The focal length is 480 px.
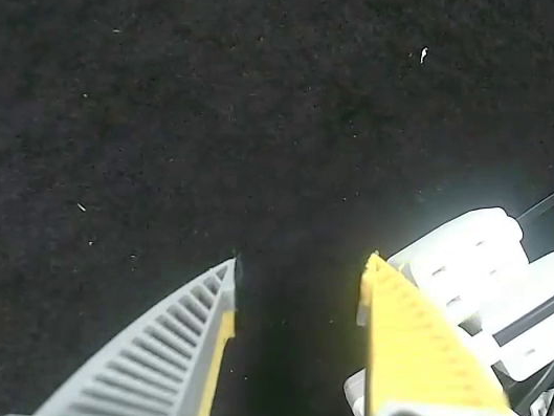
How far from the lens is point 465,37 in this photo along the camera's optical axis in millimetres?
200

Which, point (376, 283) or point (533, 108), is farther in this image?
point (533, 108)

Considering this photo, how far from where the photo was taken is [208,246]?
0.171 m

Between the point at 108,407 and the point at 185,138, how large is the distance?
10.8cm

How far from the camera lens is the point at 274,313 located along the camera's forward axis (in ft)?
0.570

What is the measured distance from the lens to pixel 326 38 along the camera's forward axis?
187 millimetres

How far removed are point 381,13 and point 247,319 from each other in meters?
0.132

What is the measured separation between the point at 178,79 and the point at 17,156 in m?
0.060

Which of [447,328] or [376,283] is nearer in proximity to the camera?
[447,328]

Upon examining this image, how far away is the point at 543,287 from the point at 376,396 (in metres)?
0.120

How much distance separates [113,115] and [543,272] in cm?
16.4

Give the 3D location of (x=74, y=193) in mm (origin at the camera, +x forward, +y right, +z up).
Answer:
(163, -68, 5)

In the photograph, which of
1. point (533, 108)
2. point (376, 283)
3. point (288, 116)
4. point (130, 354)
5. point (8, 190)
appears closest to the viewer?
point (130, 354)

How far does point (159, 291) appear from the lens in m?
0.166

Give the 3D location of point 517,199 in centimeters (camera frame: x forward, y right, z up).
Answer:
(19.9, 10.1, 0.4)

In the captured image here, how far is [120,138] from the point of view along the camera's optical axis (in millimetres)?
167

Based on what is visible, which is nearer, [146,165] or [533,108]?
[146,165]

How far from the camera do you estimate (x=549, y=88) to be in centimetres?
20.7

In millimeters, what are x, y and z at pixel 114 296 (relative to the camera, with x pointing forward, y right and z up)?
(163, -55, -30)

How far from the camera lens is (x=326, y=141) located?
18.3 centimetres

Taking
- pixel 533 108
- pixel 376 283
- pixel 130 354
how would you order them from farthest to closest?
pixel 533 108, pixel 376 283, pixel 130 354

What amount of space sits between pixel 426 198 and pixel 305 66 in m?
0.071

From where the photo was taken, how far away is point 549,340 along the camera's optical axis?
0.178 m
